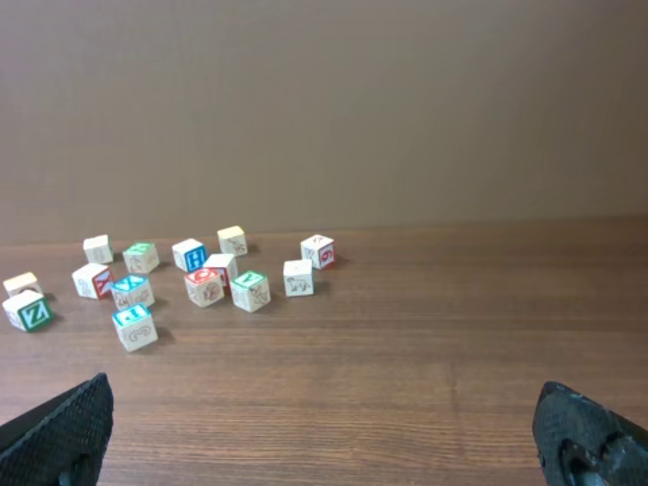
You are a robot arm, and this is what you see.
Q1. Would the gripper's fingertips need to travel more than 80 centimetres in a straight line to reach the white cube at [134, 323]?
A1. nope

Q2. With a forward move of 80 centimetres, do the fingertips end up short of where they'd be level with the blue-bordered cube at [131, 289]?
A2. nope

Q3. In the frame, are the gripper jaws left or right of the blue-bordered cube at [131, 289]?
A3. right

